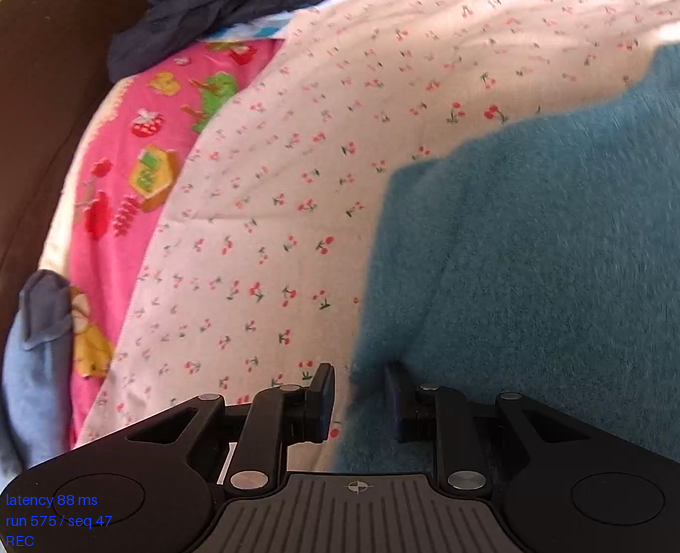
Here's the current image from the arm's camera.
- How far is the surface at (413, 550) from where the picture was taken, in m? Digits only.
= 0.042
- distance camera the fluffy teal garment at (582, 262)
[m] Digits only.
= 0.106
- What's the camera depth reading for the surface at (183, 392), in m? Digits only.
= 0.279
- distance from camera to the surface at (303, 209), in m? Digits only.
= 0.273
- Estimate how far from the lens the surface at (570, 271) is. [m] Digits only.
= 0.108
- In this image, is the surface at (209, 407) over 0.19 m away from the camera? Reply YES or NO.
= NO
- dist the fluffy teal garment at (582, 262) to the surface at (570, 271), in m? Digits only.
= 0.006
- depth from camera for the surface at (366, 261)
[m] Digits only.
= 0.226
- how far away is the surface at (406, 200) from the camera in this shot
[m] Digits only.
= 0.155
